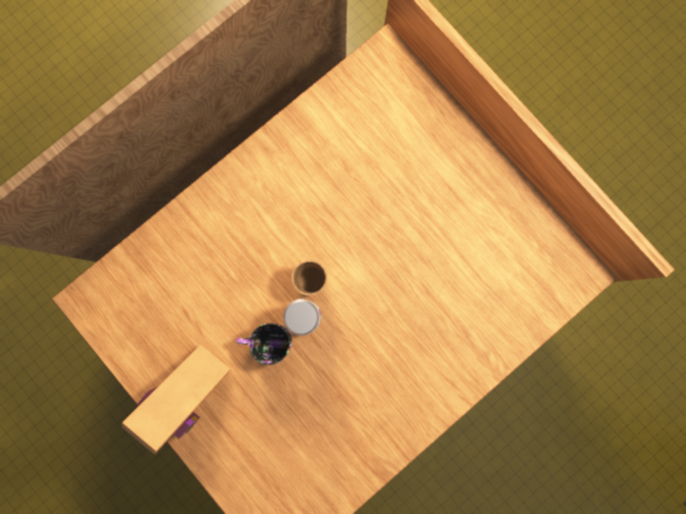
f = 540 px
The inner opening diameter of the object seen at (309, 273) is 6.1 cm.
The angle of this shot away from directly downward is 5°.
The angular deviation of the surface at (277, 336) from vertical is 90°.
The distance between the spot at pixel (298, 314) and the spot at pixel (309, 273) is 14.2 cm.
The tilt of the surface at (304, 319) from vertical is 90°.
